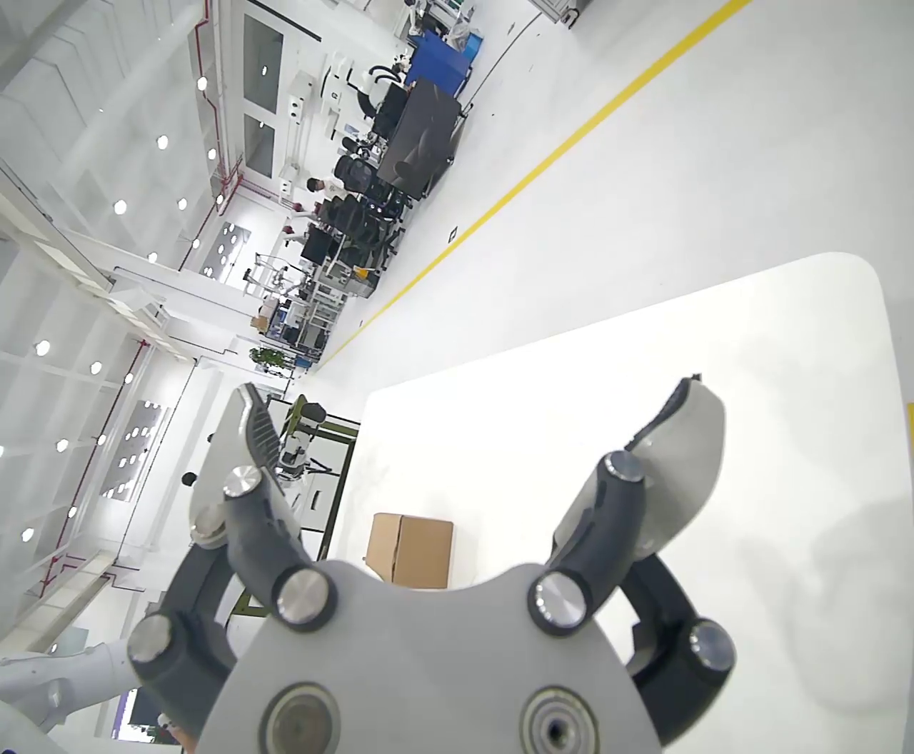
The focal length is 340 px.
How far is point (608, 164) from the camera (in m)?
1.434
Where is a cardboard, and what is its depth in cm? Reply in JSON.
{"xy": [408, 548], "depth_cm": 42.7}
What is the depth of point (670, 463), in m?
0.080
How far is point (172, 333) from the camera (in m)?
5.504
